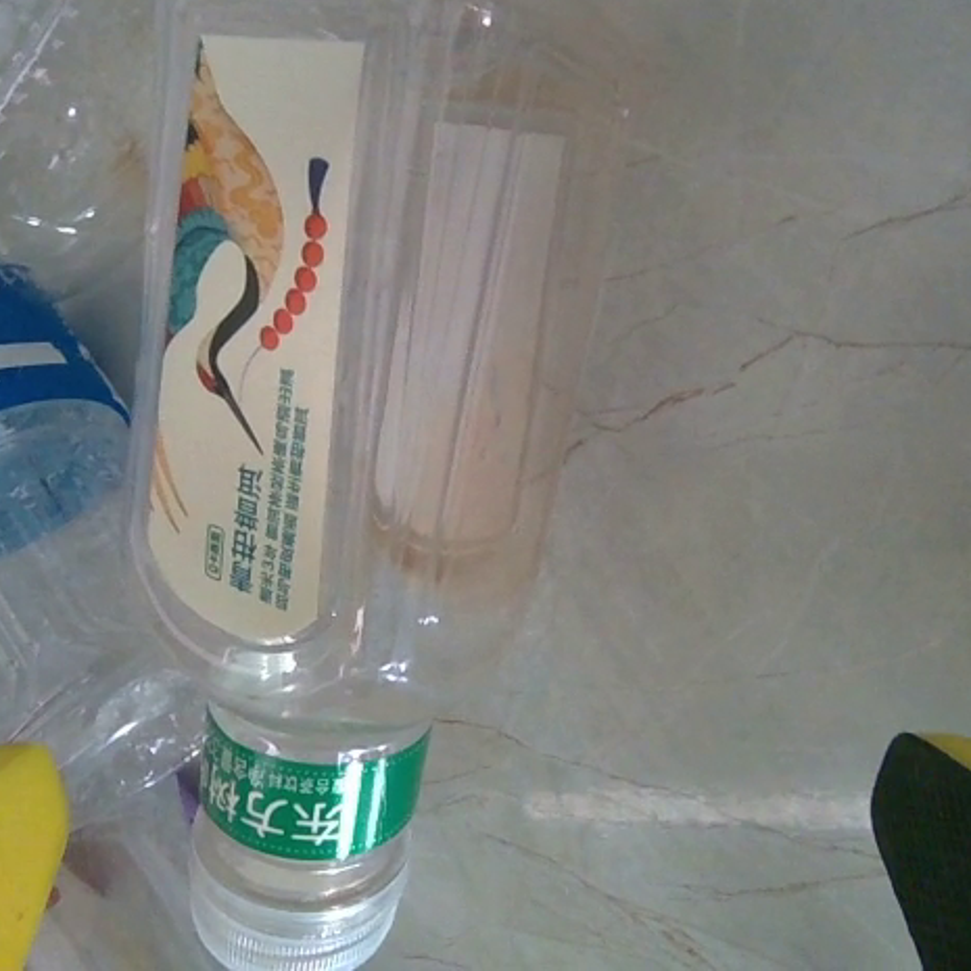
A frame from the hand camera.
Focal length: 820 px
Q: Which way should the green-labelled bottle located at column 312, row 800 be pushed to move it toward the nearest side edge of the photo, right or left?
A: left
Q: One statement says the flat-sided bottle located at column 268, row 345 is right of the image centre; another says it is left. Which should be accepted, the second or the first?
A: the second
